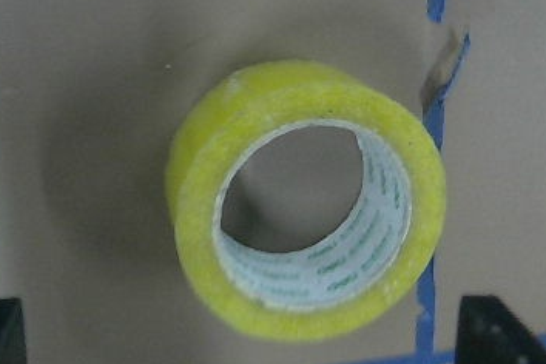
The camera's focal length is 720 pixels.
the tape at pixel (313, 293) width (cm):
11
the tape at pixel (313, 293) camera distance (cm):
31
